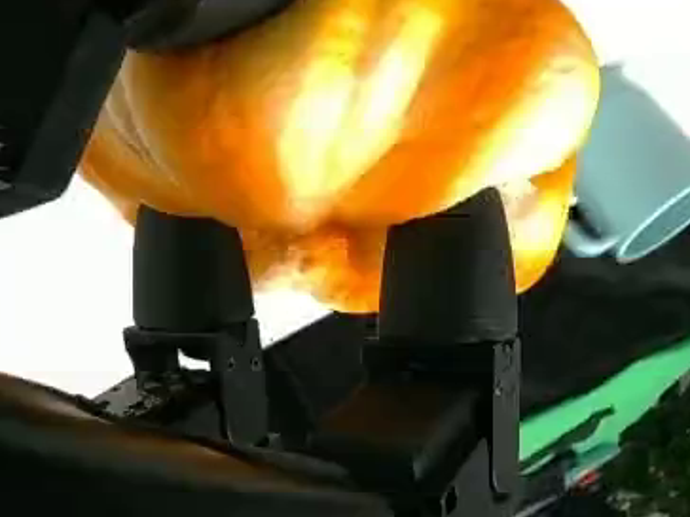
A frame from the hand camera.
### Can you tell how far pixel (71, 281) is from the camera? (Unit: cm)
33.1

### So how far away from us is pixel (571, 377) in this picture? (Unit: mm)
824

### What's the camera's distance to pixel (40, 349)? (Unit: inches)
14.2

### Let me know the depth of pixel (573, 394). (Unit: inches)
32.3

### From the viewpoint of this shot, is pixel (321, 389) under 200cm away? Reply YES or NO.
YES.

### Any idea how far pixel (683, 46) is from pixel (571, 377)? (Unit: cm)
44.9

